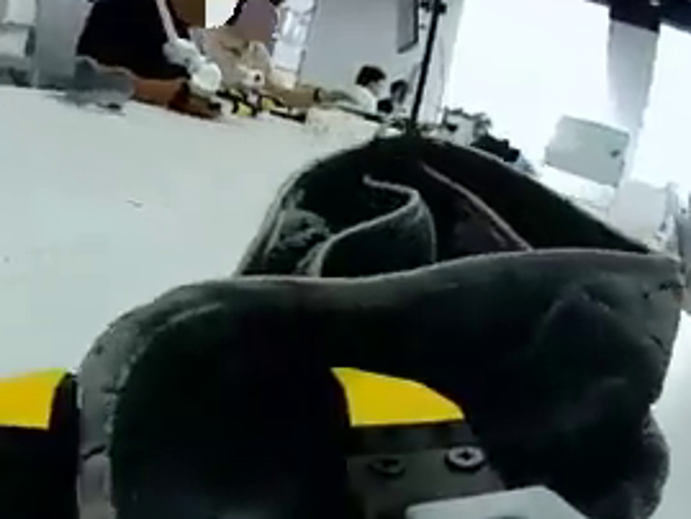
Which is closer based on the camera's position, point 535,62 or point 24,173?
point 24,173

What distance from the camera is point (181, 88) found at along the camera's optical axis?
4.002 ft

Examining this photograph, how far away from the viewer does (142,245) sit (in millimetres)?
378

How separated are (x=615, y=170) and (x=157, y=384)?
244.60 inches

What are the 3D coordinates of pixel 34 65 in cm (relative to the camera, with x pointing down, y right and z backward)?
(-59.2, -98.2, -143.6)

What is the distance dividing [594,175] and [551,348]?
240.03 inches

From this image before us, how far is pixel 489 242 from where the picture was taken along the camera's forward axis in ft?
0.819

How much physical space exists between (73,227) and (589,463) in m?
0.361

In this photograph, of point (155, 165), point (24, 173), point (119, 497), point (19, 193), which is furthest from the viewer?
point (155, 165)

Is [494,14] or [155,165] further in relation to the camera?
[494,14]

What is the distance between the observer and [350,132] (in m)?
1.531

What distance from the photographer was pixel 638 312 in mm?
148

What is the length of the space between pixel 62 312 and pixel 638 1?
6655 millimetres

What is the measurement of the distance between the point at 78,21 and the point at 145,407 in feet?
5.715

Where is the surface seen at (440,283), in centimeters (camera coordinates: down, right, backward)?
(0.7, 2.6, -14.6)

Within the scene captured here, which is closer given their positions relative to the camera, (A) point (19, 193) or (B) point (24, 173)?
(A) point (19, 193)

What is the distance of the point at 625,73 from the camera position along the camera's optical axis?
5377 millimetres

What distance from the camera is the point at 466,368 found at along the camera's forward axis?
146mm

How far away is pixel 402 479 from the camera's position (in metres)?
0.083

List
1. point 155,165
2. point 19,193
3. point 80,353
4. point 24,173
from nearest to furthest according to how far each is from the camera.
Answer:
point 80,353 < point 19,193 < point 24,173 < point 155,165

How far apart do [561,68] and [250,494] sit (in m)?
6.341

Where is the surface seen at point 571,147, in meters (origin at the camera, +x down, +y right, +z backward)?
(-1.073, 2.551, -5.582)

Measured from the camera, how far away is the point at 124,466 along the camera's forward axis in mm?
105
